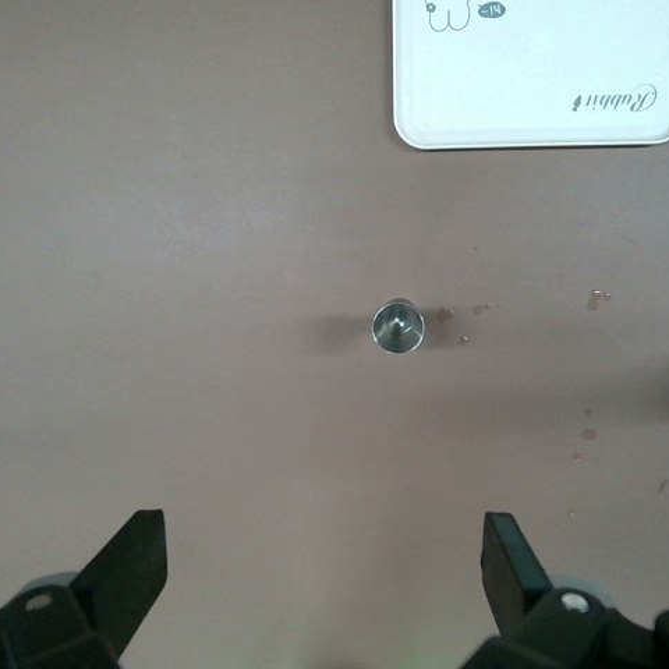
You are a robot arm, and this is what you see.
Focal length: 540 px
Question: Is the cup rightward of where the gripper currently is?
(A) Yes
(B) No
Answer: (A)

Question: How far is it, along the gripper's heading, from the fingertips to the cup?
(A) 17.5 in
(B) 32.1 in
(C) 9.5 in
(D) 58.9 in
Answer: (A)

